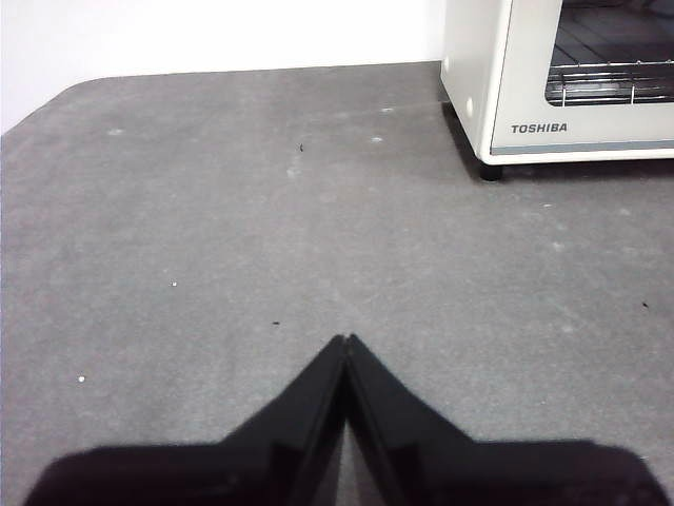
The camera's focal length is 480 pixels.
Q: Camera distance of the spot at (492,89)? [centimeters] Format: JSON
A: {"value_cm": 35}
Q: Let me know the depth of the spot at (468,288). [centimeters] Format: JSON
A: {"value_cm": 30}
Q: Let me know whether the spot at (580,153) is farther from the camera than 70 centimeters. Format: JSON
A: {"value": false}
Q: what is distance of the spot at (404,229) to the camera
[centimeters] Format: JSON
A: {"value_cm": 36}
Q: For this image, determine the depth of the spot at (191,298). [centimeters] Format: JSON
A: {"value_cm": 30}
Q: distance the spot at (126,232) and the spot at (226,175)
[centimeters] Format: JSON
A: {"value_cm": 10}
